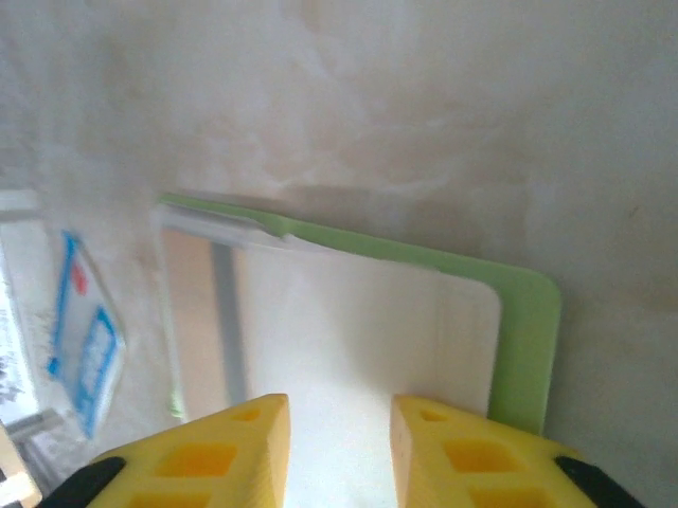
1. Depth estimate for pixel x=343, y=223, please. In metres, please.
0.111 m
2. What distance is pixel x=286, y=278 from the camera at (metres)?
0.117 m
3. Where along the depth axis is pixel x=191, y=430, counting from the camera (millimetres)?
72 mm
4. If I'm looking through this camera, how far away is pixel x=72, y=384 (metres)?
0.320 m
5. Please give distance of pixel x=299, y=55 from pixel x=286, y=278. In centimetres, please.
6.0 cm
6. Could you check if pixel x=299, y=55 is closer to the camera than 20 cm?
yes
